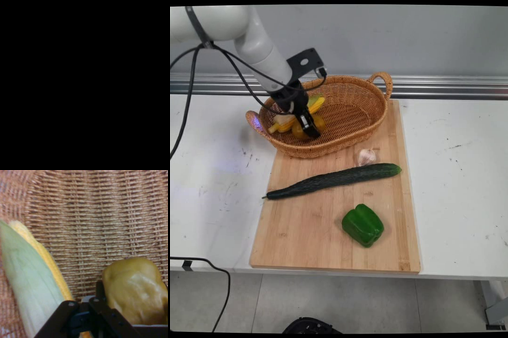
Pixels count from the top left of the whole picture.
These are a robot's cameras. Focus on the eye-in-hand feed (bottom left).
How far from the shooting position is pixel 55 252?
24.2 centimetres

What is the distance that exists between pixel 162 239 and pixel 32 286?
14.2 centimetres

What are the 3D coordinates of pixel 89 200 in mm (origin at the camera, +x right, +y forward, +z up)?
(6, 241, 61)

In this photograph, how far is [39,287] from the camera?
0.651ft

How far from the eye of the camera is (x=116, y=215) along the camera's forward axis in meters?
0.235

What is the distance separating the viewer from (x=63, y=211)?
9.62 inches

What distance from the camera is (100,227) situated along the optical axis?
0.237 meters

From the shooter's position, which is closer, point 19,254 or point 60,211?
point 19,254

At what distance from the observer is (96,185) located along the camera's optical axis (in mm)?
241

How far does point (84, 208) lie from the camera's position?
24.1cm

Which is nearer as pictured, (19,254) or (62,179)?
(19,254)

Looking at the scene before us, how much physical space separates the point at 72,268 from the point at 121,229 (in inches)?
2.76

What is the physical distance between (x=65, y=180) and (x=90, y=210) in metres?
0.046

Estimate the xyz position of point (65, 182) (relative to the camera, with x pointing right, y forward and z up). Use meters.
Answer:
(-0.021, 0.246, 0.083)

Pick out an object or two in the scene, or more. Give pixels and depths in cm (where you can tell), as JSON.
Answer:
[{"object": "yellow pepper", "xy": [137, 290]}, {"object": "corn", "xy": [32, 278], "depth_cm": 20.0}]

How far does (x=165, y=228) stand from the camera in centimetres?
22.7

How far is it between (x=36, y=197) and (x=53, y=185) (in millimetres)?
24
